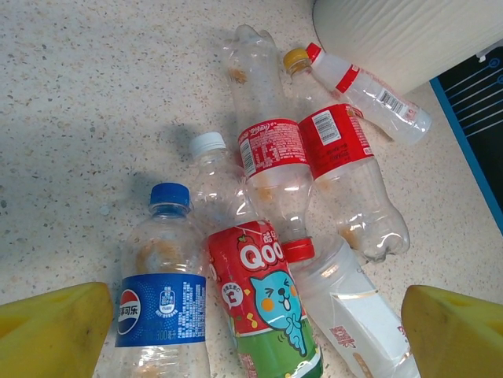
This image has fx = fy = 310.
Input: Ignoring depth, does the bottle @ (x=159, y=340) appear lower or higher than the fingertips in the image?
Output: The bottle @ (x=159, y=340) is lower in the image.
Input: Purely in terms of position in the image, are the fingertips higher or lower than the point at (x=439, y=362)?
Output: In the image, the fingertips appear higher than the point at (x=439, y=362).
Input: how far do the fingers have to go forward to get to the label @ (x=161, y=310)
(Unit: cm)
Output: 6.1 cm or so.
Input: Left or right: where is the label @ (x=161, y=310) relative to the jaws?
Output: Left.
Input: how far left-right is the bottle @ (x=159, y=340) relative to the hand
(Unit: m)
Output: Just about 0.055 m to the left.
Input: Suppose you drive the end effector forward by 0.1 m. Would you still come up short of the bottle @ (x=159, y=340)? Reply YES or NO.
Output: NO
